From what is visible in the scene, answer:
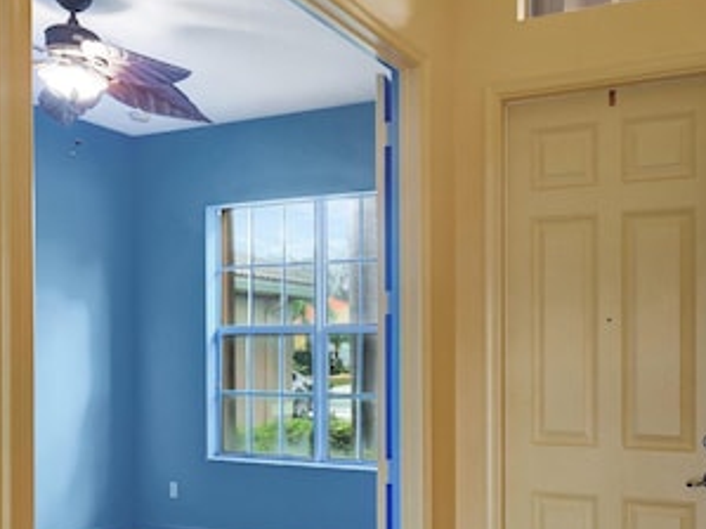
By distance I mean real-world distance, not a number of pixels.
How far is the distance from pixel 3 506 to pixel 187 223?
4387 millimetres

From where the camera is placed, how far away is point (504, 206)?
2.78m

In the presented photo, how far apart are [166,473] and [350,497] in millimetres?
1622

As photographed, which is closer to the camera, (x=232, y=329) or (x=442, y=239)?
(x=442, y=239)

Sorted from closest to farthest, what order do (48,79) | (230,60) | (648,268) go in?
(648,268)
(48,79)
(230,60)

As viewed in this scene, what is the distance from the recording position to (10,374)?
1344 millimetres

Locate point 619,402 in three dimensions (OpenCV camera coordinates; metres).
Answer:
(1.03, 0.53, 2.45)

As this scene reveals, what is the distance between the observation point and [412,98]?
2708mm

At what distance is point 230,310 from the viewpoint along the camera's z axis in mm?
5529

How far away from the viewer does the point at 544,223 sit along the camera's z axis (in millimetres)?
2703

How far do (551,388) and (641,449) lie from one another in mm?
426

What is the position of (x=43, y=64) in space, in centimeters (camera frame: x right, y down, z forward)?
(-128, -83, 341)

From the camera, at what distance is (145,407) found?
5.62 metres

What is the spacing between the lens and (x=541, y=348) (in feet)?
8.71

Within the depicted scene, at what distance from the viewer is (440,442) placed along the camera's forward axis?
104 inches

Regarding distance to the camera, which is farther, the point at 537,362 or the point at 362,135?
the point at 362,135

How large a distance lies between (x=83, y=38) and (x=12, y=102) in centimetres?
221

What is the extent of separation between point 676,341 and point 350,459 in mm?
2867

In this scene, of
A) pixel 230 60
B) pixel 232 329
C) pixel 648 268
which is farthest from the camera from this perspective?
pixel 232 329

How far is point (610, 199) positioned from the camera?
2.57m

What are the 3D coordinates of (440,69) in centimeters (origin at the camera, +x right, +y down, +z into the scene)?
(37, -77, 283)

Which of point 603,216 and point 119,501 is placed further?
point 119,501

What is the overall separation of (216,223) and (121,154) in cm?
92
